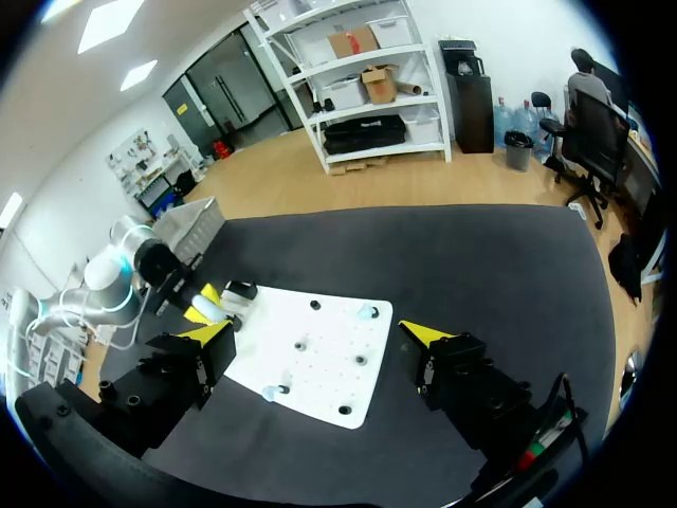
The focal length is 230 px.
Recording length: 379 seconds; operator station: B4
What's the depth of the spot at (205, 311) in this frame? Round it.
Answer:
27 centimeters.
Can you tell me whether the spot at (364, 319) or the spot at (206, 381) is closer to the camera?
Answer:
The spot at (206, 381).
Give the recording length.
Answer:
379 seconds
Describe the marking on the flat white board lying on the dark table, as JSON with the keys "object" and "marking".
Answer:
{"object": "white board", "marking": "small scattered dots or holes"}
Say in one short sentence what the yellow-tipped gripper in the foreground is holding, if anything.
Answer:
The gripper isn't holding anything between its jaws.
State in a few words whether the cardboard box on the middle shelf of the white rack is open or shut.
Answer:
Open, with its flaps up
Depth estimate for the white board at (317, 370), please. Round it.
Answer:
24 centimeters.
